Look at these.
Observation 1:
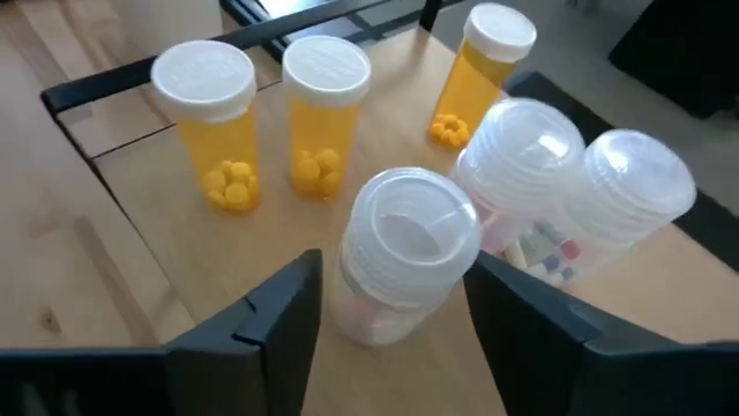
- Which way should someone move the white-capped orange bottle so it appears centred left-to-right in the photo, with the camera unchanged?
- right
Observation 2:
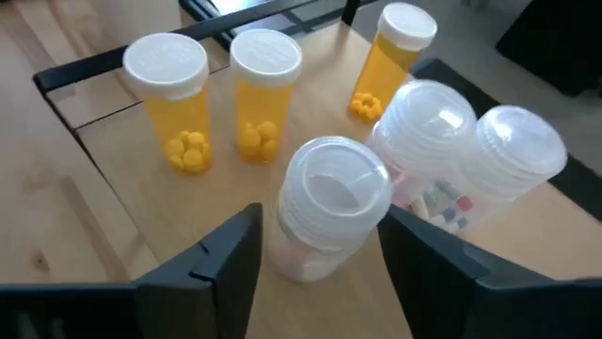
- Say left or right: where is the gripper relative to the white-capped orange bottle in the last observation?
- right
